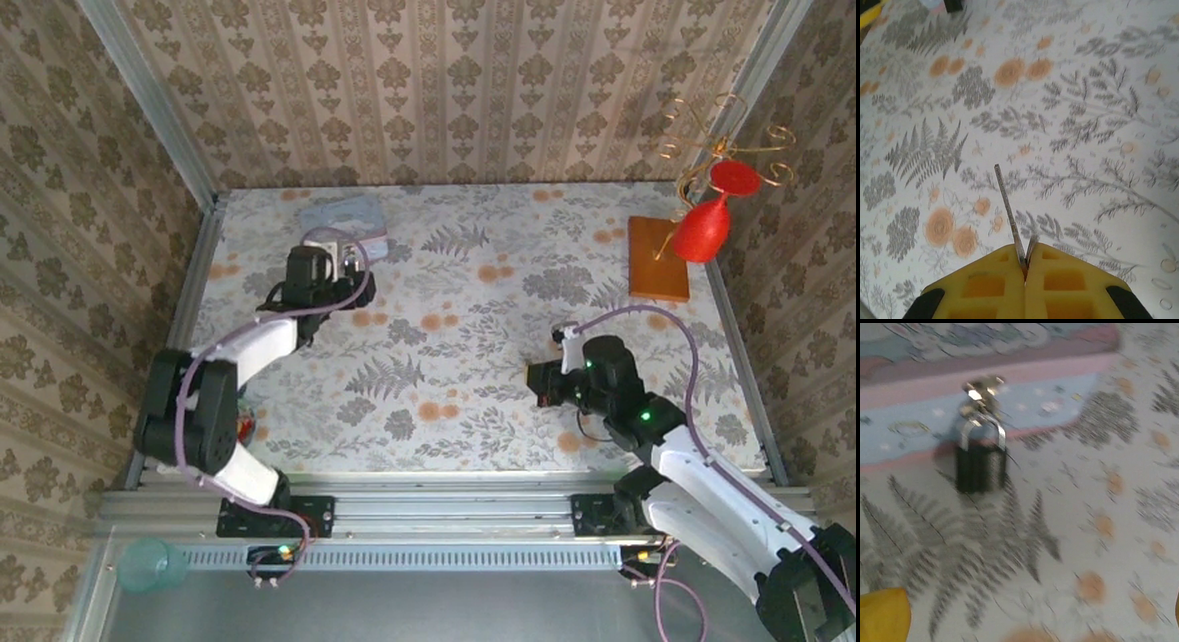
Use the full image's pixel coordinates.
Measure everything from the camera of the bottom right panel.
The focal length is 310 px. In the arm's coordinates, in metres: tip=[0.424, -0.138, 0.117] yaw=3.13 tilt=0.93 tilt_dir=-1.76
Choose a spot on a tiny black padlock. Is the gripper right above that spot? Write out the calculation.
Tiny black padlock: at (979, 460)
Going straight down, the gripper lands at: (1003, 620)
Error right in the picture ≈ -0.021 m
Error up in the picture ≈ 0.088 m
Picture right, in the arm's axes = (cos(yaw), sin(yaw)) = (cos(3.13), sin(3.13)) = (-1.000, 0.012)
Picture up, in the arm's axes = (-sin(yaw), cos(yaw)) = (-0.012, -1.000)
Move = error right × picture right + error up × picture up = -0.021 × (-1.000, 0.012) + 0.088 × (-0.012, -1.000) = (0.020, -0.088) m
New position = tip + move = (0.424, -0.138) + (0.020, -0.088) = (0.444, -0.226) m
Length of the move = √(0.020² + (-0.088)²) = 0.090 m
Lined up (within 0.02 m)? 0.090 ≥ 0.02, so no
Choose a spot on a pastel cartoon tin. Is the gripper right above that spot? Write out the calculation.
Pastel cartoon tin: at (947, 374)
Going straight down, the gripper lands at: (1003, 620)
Error right in the picture ≈ -0.040 m
Error up in the picture ≈ 0.102 m
Picture right, in the arm's axes = (cos(yaw), sin(yaw)) = (cos(3.13), sin(3.13)) = (-1.000, 0.012)
Picture up, in the arm's axes = (-sin(yaw), cos(yaw)) = (-0.012, -1.000)
Move = error right × picture right + error up × picture up = -0.040 × (-1.000, 0.012) + 0.102 × (-0.012, -1.000) = (0.039, -0.102) m
New position = tip + move = (0.424, -0.138) + (0.039, -0.102) = (0.463, -0.240) m
Length of the move = √(0.039² + (-0.102)²) = 0.109 m
Lined up (within 0.02 m)? 0.109 ≥ 0.02, so no
